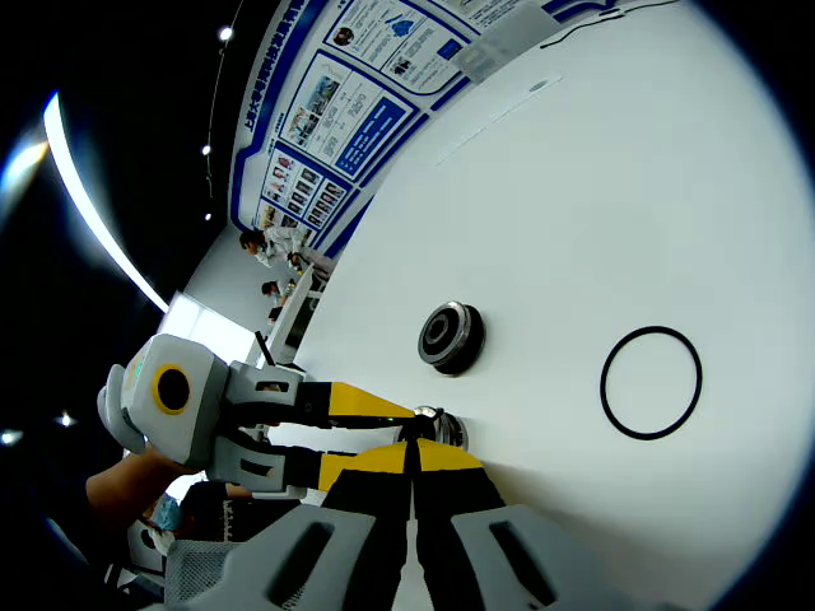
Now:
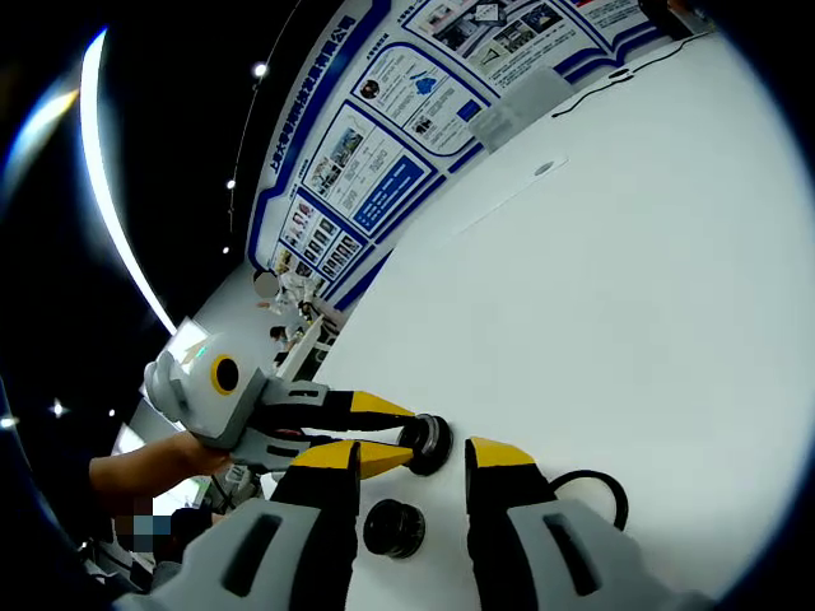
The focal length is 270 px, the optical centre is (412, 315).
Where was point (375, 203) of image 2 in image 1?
[356, 146]
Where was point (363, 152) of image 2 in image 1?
[340, 98]
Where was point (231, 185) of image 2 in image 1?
[206, 151]
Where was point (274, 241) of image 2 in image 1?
[256, 199]
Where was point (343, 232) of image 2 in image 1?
[326, 179]
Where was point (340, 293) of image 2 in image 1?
[328, 240]
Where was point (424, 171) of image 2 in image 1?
[406, 110]
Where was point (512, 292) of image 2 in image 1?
[523, 182]
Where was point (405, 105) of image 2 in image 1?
[382, 47]
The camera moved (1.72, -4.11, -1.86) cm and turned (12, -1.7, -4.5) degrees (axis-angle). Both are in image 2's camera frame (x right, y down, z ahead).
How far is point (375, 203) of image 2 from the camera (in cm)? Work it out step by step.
In image 1: (356, 146)
Lens distortion: too large to triangulate
Depth ~ 251.4 cm
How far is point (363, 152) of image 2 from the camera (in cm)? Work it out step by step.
In image 1: (340, 98)
Lens distortion: too large to triangulate
Depth ~ 209.2 cm
